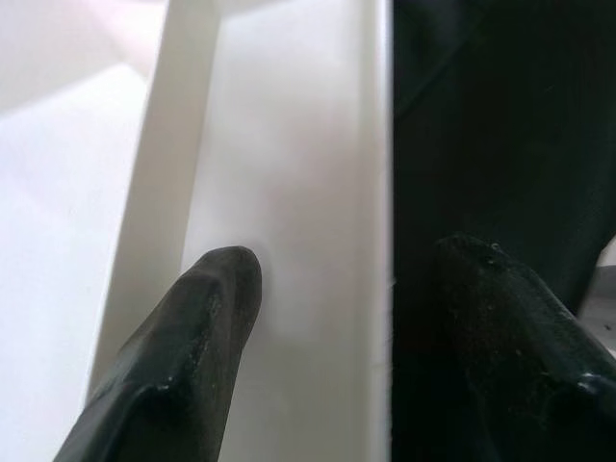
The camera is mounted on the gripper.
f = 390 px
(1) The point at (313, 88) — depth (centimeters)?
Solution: 14.5
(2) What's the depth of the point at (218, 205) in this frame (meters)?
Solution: 0.129
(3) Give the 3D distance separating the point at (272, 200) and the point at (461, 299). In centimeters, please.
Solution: 6.6
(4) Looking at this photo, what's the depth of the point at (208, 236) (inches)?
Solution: 4.9
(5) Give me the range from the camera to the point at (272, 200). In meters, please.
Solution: 0.126
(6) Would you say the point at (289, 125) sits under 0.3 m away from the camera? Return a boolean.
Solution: True
